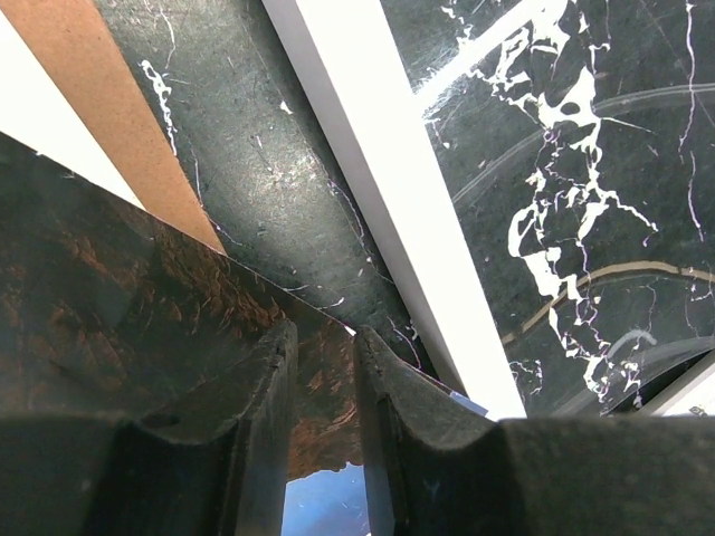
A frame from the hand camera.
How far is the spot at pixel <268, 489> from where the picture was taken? About 3.6 in from the camera.
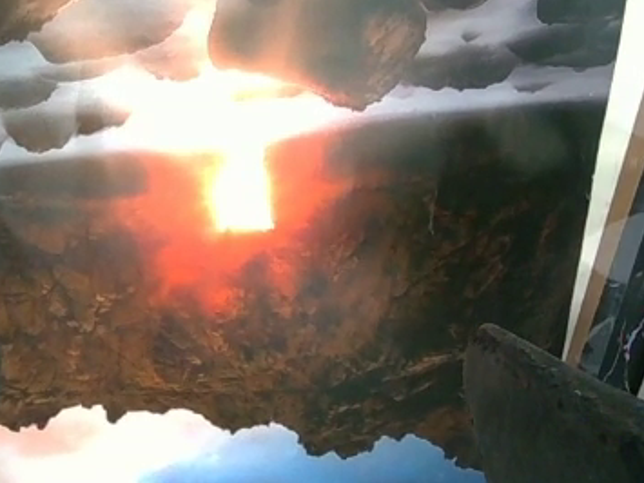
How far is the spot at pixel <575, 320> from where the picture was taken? About 14.4 in from the camera.
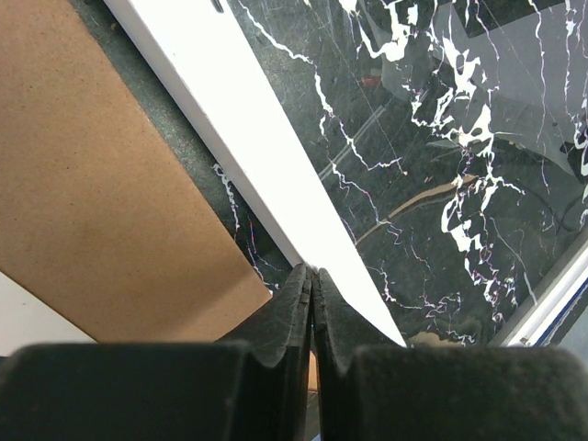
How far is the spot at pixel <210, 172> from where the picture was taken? About 5.5 in from the camera.
